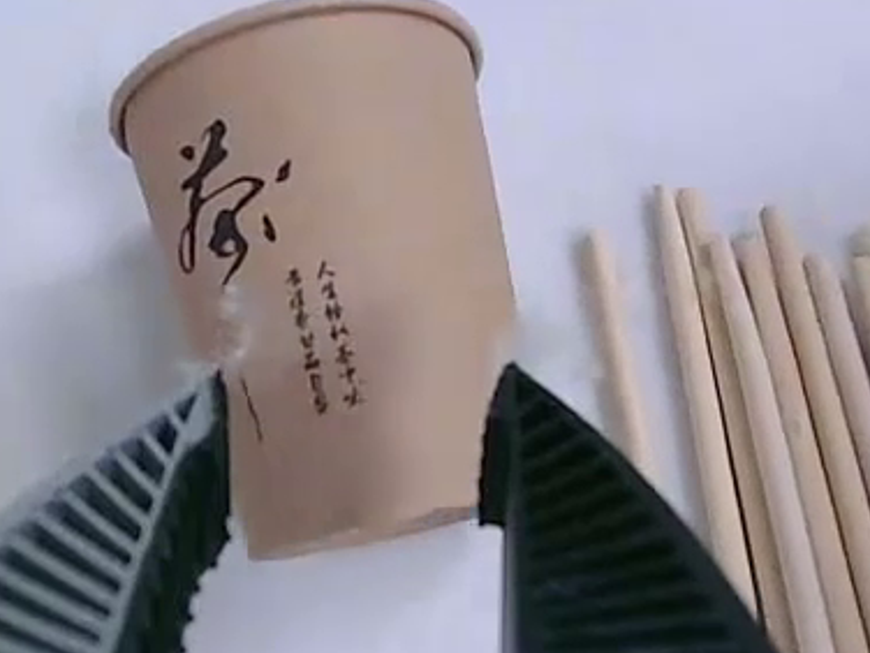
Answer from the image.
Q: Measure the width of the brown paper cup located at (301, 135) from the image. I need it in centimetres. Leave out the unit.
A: 6.2
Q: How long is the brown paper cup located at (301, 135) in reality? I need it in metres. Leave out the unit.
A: 0.093
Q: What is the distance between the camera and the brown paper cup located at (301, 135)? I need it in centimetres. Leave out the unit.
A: 18.1
